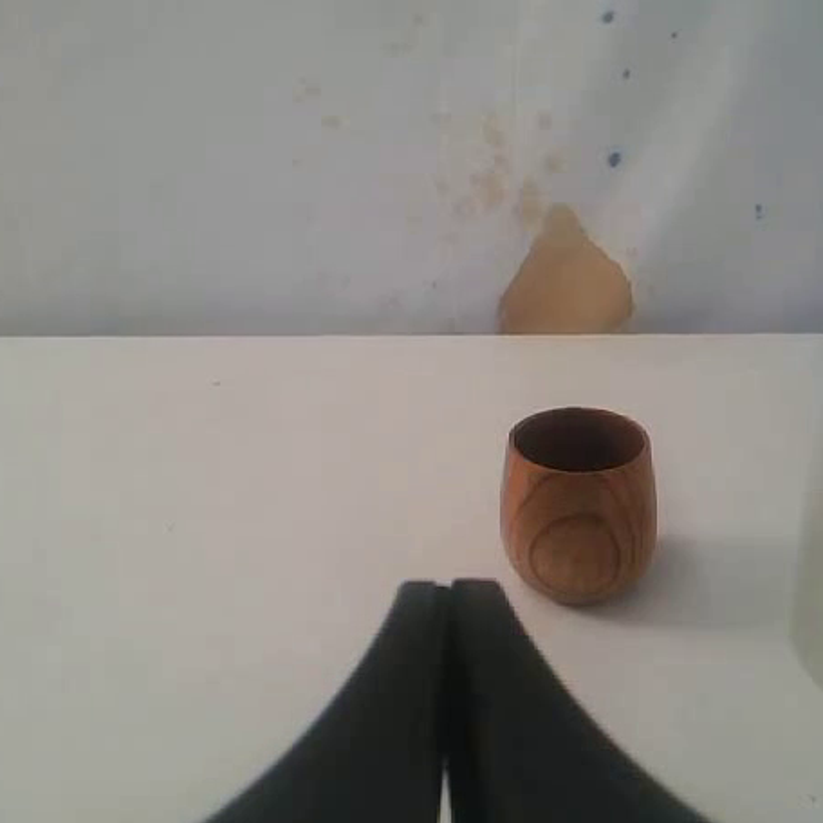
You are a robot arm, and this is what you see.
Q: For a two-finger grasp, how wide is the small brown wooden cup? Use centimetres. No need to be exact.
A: 7
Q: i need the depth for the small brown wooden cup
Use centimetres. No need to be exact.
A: 40
